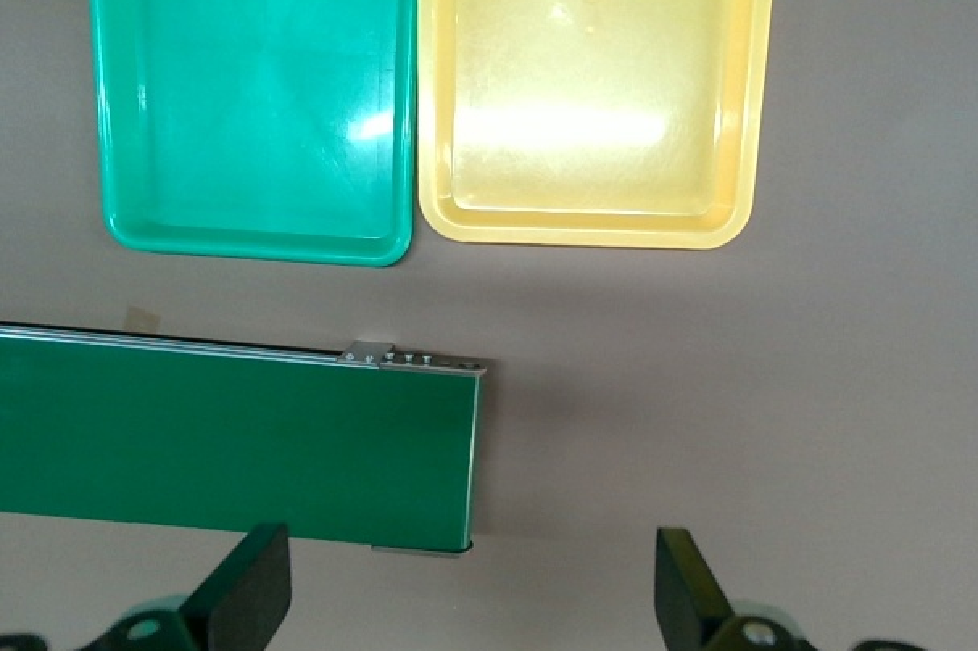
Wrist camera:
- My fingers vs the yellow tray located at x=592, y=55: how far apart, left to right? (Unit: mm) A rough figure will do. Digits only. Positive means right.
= 72
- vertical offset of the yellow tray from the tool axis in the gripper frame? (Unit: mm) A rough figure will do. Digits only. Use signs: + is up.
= 227
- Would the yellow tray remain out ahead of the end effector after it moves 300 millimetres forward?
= yes
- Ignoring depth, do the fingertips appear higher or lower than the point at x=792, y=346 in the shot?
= lower
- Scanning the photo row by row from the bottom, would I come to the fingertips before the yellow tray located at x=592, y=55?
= yes
